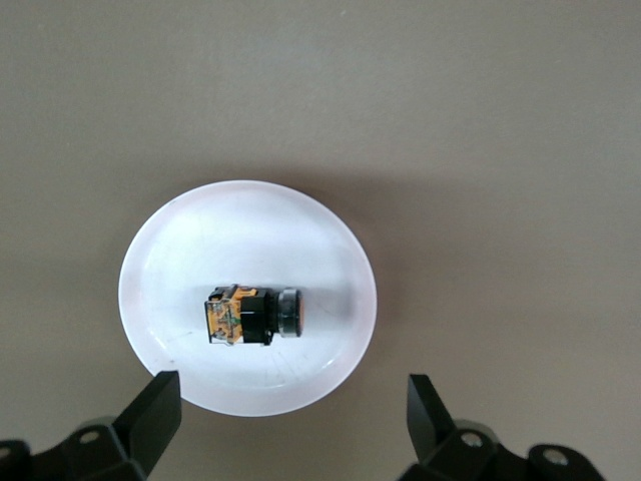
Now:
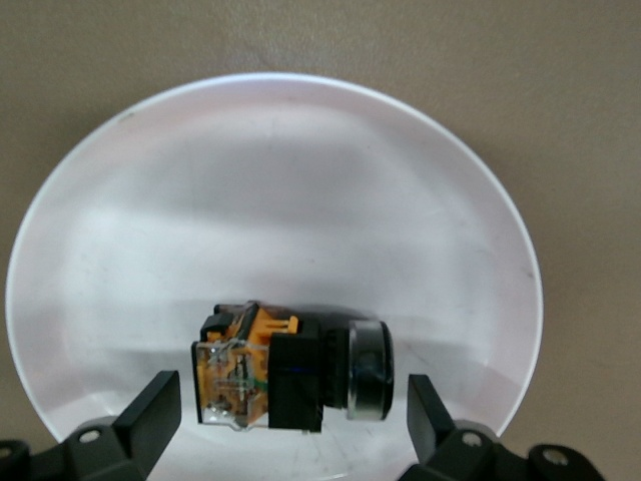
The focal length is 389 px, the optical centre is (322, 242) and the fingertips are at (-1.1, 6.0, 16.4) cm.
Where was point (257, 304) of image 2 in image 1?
[236, 285]
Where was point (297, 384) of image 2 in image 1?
[255, 319]
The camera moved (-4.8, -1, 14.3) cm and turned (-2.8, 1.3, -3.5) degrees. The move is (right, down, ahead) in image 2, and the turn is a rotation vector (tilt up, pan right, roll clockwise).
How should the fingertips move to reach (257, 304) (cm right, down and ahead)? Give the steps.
Same point in image 1: (236, 285)
Lens distortion: small
Corrected for the turn = (236, 285) rotated by (2.8, -1.3, 3.5) degrees = (225, 260)
Parallax in y = 260 - 304 = -44 px
Pixels from centre = 260 - 242 = 18 px
Depth = (focal length * move down - pixels from centre * move ahead) / parallax = (389 * (-1) - 18 * 14.3) / (-44) = (-389 - 257.4) / (-44) = -646.4 / (-44) = 14.7 cm
Right of the camera = (x - centre x) * depth / focal length = (257 - 322) * 14.7 / 389 = -2.5 cm
Down from the camera = (y - centre y) * depth / focal length = (304 - 242) * 14.7 / 389 = 2.3 cm
Offset = (right, down, depth) - fingertips = (-2.5, 2.3, 14.7) - (-1.1, 6.0, 16.4) = (-1.4, -3.7, -1.7) cm
Would closing now pinch that exact spot? no
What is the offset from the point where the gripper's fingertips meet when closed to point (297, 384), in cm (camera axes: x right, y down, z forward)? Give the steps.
Same point in image 1: (255, 319)
Lens distortion: small
Corrected for the turn = (255, 319) rotated by (2.8, -1.3, 3.5) degrees = (242, 295)
Parallax in y = 295 - 384 = -89 px
Pixels from centre = 295 - 242 = 53 px
Depth = (focal length * move down - pixels from centre * move ahead) / parallax = (389 * (-1) - 53 * 14.3) / (-89) = (-389 - 757.9) / (-89) = -1146.9 / (-89) = 12.9 cm
Right of the camera = (x - centre x) * depth / focal length = (297 - 322) * 12.9 / 389 = -0.8 cm
Down from the camera = (y - centre y) * depth / focal length = (384 - 242) * 12.9 / 389 = 4.7 cm
Offset = (right, down, depth) - fingertips = (-0.8, 4.7, 12.9) - (-1.1, 6.0, 16.4) = (0.3, -1.3, -3.5) cm
Would closing now pinch that exact spot? maybe
